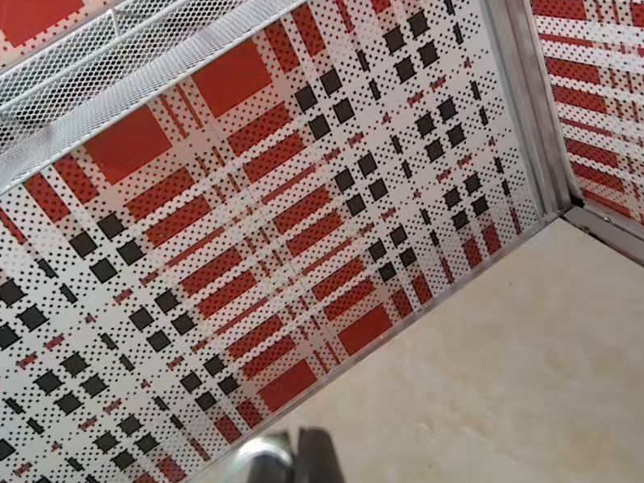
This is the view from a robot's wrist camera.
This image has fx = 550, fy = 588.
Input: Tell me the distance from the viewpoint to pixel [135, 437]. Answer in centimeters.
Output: The camera is 64.8 cm from pixel [135, 437].
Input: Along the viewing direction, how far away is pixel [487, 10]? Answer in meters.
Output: It's roughly 0.576 m from the lens.
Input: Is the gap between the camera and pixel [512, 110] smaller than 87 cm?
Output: Yes
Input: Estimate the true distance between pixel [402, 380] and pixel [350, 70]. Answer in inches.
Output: Around 12.2 in.
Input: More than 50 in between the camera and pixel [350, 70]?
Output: No
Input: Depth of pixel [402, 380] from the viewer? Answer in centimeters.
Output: Depth: 60.6 cm.
